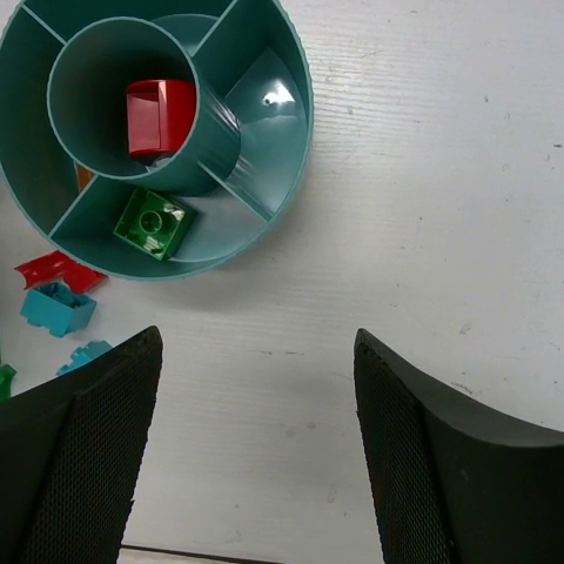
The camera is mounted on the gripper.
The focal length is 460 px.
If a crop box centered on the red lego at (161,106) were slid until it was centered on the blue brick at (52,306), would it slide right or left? left
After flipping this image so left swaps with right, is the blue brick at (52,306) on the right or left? right
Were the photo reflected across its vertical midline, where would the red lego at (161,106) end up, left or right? right
